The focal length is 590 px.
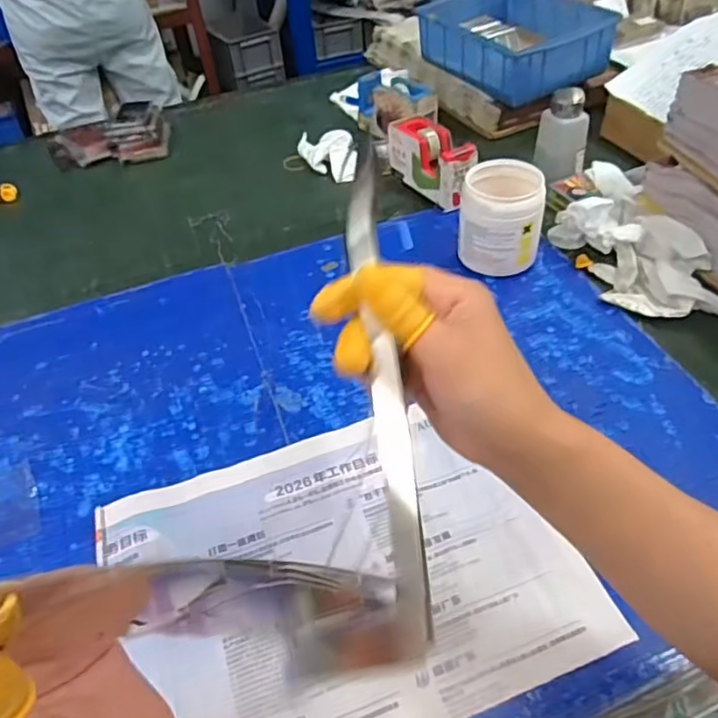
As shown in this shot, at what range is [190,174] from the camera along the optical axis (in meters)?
0.96

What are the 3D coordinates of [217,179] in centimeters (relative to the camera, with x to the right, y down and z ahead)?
(-21.7, -27.6, 94.5)

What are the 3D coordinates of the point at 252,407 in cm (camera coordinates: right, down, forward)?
(-10.8, 5.1, 60.9)

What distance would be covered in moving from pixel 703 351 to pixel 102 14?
1.68 meters

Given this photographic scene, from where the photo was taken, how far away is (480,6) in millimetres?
1049

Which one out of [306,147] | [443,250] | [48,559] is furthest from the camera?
[306,147]

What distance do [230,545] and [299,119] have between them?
0.81 metres

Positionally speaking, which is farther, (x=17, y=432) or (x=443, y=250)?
(x=443, y=250)

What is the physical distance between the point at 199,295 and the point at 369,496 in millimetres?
365

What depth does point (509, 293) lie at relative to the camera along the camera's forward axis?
0.70 meters

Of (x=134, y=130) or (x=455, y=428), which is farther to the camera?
(x=134, y=130)

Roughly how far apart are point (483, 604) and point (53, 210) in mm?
840

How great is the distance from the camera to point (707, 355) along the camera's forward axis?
0.61 metres

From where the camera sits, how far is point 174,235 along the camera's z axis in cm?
84.9

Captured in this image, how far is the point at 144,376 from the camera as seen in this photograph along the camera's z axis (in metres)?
0.65

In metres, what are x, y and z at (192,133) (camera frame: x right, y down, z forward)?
(-0.287, -0.388, 1.065)

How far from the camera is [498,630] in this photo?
0.43m

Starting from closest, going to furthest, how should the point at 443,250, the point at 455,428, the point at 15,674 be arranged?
1. the point at 15,674
2. the point at 455,428
3. the point at 443,250

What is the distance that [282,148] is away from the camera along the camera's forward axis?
39.17 inches

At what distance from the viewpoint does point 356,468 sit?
21.37 inches

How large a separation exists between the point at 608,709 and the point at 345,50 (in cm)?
227.4

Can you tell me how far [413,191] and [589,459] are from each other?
662mm

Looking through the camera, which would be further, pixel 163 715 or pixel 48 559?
pixel 48 559
